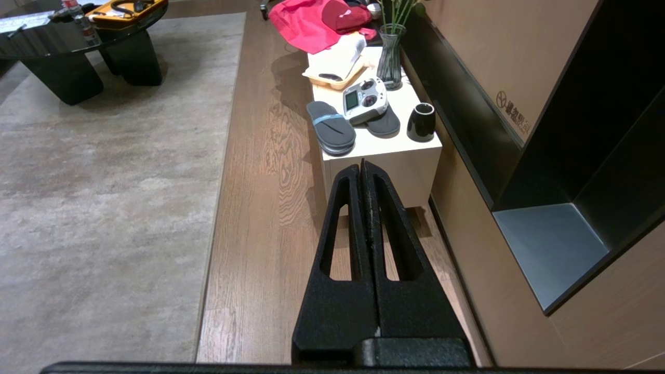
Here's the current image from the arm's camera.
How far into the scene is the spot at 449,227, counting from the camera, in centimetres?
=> Estimated at 119.2 cm.
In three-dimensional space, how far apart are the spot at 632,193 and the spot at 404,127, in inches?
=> 24.4 in
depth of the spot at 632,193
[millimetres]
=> The camera is 781 mm from the spot at 632,193.
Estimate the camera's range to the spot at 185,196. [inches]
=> Roughly 57.9 in.
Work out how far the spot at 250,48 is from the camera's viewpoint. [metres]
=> Approximately 2.378 m.
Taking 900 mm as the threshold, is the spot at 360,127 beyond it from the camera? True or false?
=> True
